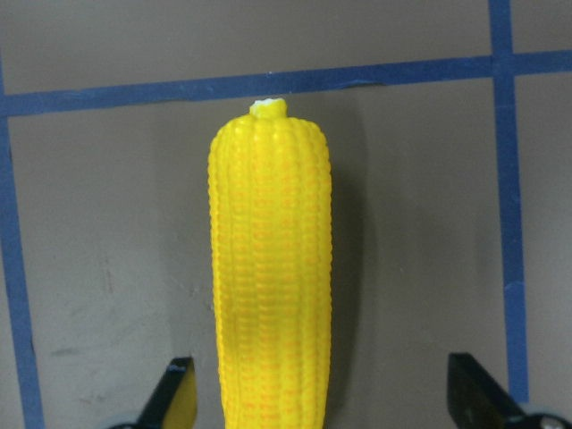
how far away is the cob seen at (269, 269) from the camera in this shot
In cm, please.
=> 15.2 cm
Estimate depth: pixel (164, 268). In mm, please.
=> 198 mm
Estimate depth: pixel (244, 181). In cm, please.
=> 15.0 cm
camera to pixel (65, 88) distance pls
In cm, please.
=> 19.2 cm
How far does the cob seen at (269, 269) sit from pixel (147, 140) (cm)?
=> 9.1 cm
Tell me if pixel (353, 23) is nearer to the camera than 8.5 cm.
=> Nope
